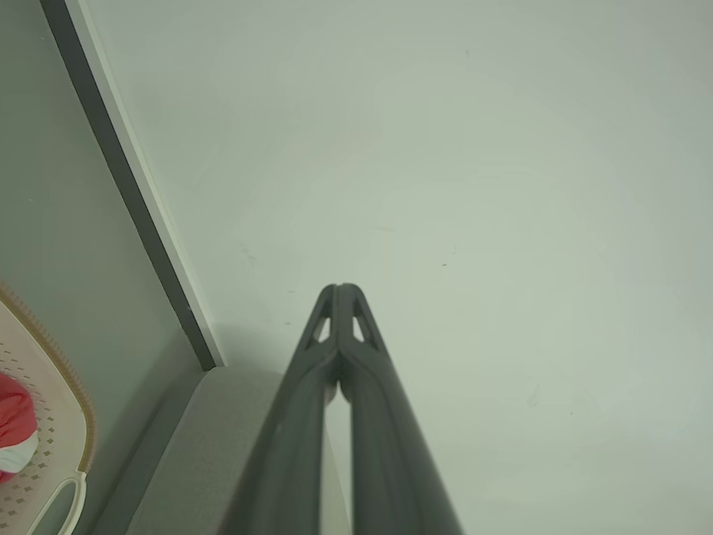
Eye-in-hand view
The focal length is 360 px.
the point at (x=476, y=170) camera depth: 538mm
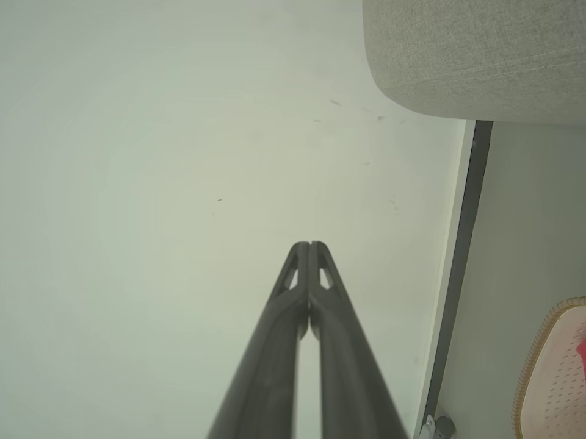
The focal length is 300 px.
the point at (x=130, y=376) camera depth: 817mm
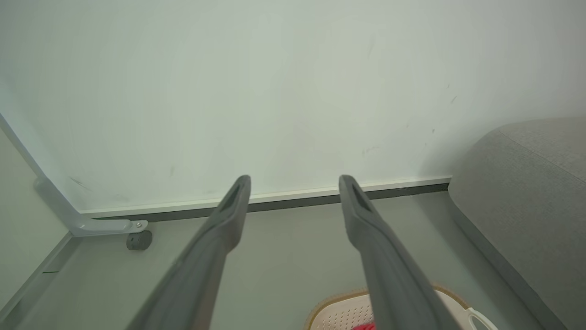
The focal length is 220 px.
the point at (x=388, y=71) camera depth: 526mm
